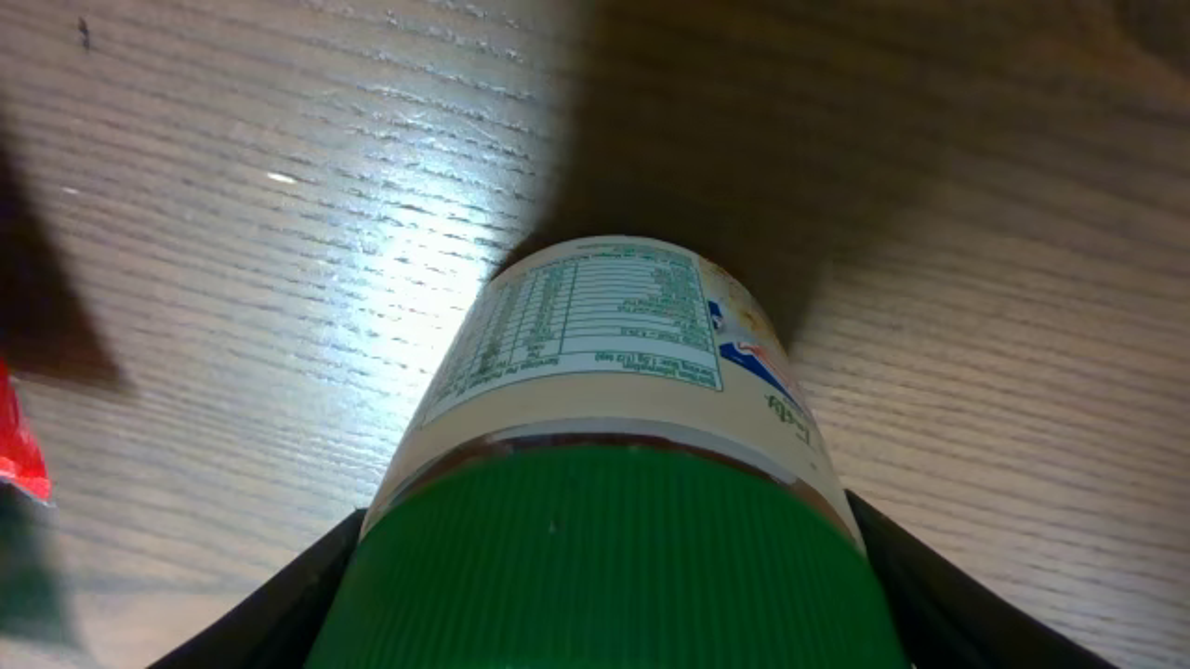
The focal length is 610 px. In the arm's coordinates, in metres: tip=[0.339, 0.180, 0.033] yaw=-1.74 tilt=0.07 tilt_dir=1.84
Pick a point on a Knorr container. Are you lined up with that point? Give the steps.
Knorr container: at (608, 526)
Where the gripper would land: (602, 403)
Offset right in the image ≈ 0.004 m
Offset up in the image ≈ 0.032 m, after correcting for the viewing angle (in raw pixels, the point is below the landing spot)
Image right, in the arm's axes = (cos(yaw), sin(yaw)) = (cos(-1.74), sin(-1.74)) = (-0.168, -0.986)
Image up, in the arm's axes = (-sin(yaw), cos(yaw)) = (0.986, -0.168)
Move = offset right · image right + offset up · image up = 0.004 · (-0.168, -0.986) + 0.032 · (0.986, -0.168) = (0.031, -0.009) m
Target = tip + move = (0.339, 0.180) + (0.031, -0.009) = (0.370, 0.171) m
Length of the move = √(0.031² + (-0.009)²) = 0.032 m
Lined up (within 0.02 m)? 0.032 ≥ 0.02, so no
